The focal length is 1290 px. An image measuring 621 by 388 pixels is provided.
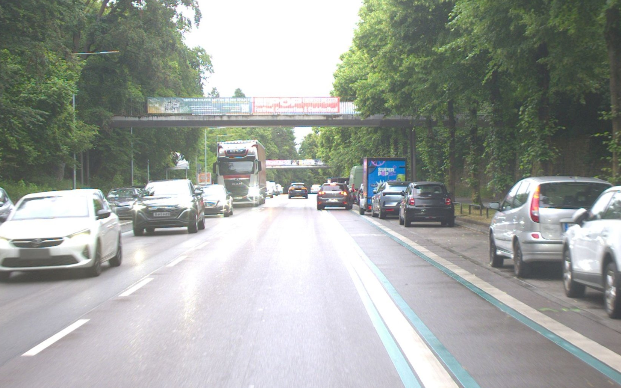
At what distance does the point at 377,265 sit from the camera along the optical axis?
915 inches

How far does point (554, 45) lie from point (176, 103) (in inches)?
1585

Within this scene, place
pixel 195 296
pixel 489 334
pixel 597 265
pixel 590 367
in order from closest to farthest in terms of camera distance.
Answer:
pixel 590 367 → pixel 489 334 → pixel 597 265 → pixel 195 296

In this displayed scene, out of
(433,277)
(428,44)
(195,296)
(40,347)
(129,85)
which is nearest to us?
(40,347)

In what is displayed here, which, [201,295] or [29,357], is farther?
[201,295]

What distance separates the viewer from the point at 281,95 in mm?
74190

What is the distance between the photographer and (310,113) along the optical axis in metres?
74.1

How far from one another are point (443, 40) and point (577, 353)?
34624mm

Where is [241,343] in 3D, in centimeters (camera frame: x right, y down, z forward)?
(-65, 141, 1217)

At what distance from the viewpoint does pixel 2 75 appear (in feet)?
126

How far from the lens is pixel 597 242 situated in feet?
51.8

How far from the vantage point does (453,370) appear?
1048cm

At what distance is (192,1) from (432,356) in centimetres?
6048

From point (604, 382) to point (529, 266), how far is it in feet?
34.3

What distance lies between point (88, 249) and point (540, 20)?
1678cm

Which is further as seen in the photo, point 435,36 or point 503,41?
point 435,36

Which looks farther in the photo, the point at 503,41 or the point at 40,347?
the point at 503,41

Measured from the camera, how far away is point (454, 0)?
36.0 metres

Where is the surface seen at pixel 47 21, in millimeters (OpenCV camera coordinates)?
(-8123, -5295, 39896)

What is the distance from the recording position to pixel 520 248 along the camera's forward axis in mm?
20636

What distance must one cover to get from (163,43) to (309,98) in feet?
33.9

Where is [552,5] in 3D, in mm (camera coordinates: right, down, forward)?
(5688, -4408, 30234)

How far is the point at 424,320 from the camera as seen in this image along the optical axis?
1428 cm
